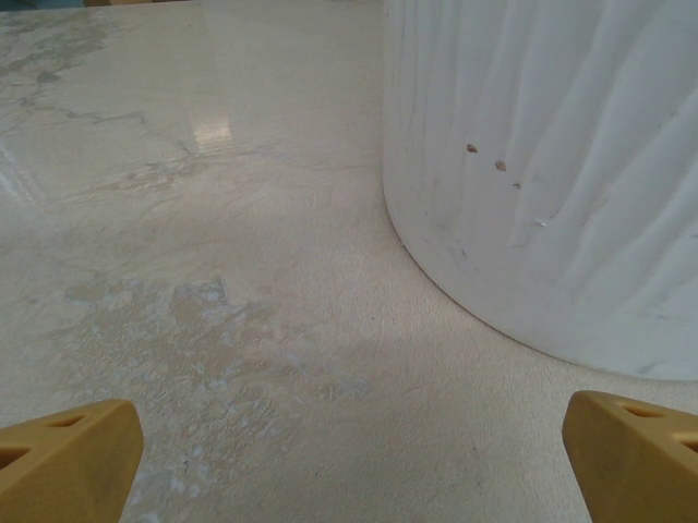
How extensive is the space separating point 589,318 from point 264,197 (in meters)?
0.164

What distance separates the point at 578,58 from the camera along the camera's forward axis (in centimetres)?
9.9

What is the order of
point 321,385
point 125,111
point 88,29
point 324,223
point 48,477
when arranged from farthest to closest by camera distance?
point 88,29
point 125,111
point 324,223
point 321,385
point 48,477

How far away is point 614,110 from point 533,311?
0.087 metres

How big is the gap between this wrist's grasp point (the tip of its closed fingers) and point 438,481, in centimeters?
7.3

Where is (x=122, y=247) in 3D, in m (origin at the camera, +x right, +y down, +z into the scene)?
(-0.111, -0.005, 0.211)

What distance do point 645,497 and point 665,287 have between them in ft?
0.288

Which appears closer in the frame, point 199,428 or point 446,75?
point 446,75

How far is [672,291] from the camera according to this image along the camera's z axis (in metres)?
0.132

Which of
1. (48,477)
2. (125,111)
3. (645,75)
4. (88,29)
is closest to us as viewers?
(48,477)

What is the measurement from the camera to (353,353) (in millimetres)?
175

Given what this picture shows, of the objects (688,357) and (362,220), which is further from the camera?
(362,220)

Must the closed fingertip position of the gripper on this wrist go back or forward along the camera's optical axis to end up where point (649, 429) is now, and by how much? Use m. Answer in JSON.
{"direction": "back", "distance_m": 0.024}

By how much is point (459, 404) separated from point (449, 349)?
2.3 centimetres

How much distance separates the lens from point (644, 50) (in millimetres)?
89

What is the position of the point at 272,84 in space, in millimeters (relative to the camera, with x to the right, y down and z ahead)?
(-53, -127, 308)

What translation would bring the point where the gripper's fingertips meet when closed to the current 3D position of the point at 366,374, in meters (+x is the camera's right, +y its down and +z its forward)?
(0.008, 0.012, 0.076)

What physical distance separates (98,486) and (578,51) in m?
0.139

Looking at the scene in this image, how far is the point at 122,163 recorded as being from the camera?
252 millimetres

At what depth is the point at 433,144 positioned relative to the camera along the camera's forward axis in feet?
0.500

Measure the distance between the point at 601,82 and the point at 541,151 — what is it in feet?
0.084

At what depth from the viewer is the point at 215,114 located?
28.4cm

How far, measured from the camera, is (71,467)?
2.92 inches

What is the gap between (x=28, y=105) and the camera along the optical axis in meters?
0.293

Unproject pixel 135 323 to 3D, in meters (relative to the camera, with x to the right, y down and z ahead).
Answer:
(-0.091, 0.028, 0.185)

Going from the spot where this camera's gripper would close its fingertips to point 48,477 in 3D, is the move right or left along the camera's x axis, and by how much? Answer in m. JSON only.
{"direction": "left", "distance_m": 0.049}
